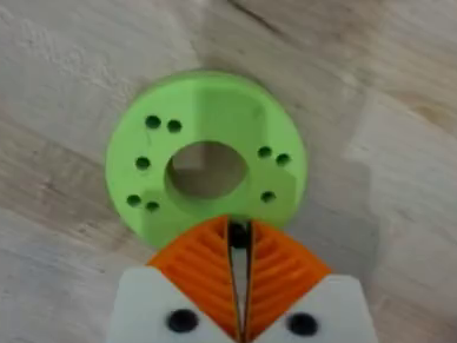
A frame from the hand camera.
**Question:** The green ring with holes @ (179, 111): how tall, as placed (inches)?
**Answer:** 0.9

